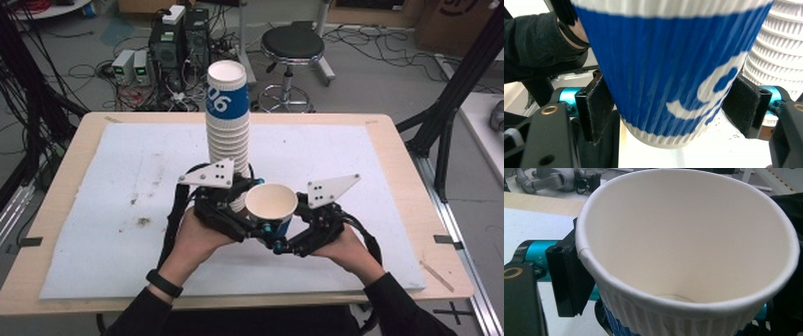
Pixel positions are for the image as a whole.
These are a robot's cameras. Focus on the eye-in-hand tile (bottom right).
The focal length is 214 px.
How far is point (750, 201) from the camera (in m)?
0.090
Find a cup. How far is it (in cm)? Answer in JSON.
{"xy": [686, 252], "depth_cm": 11.9}
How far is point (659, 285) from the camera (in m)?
0.131
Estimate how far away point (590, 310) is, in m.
0.293
